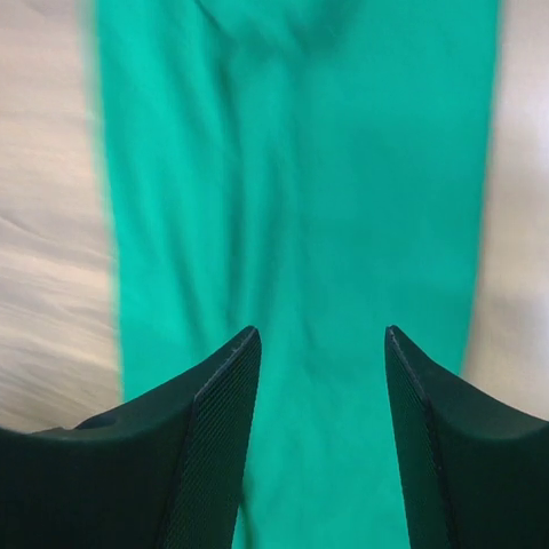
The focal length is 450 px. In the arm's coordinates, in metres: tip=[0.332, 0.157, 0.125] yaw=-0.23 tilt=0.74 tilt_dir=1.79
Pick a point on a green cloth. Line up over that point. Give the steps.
Green cloth: at (295, 143)
Spot straight below the gripper: (397, 275)
Offset right in the image ≈ -0.056 m
Offset up in the image ≈ 0.070 m
Image right, in the arm's axes = (cos(yaw), sin(yaw)) = (cos(-0.23), sin(-0.23)) = (0.974, -0.228)
Image up, in the arm's axes = (-sin(yaw), cos(yaw)) = (0.228, 0.974)
Move = offset right * image right + offset up * image up = -0.056 * (0.974, -0.228) + 0.070 * (0.228, 0.974) = (-0.039, 0.081) m
Goal = tip + move = (0.332, 0.157) + (-0.039, 0.081) = (0.293, 0.238) m
Length of the move = sqrt((-0.039)^2 + 0.081^2) = 0.090 m
Lined up already (within 0.02 m)? 0.090 >= 0.02, so no
